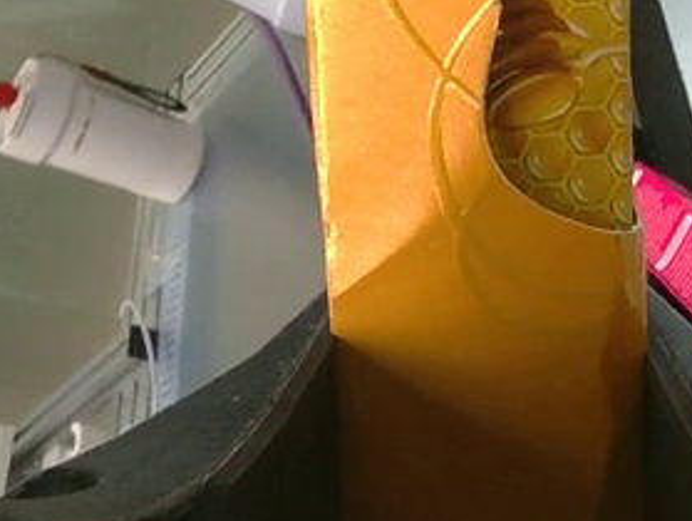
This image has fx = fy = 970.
In terms of distance from the camera, by what margin does pixel 35,157 exceed the orange toothpaste carton located at 437,80, in mm? No need to be exact. Tell me briefly.
About 755 mm further away.
Estimate, in the real 3D scene, the distance from the orange toothpaste carton located at 437,80 to pixel 653,450. I need it in mm. No need to be exact. Tell me briefly.
45 mm or so.
What distance is pixel 497,142 from the camera at, in mm? No need to be exact. Tell me briefly.
Around 107 mm.
Pixel 157,385 to pixel 35,157, how far, in mm? No need to be exact. Tell me briefly.
About 218 mm, straight-line.
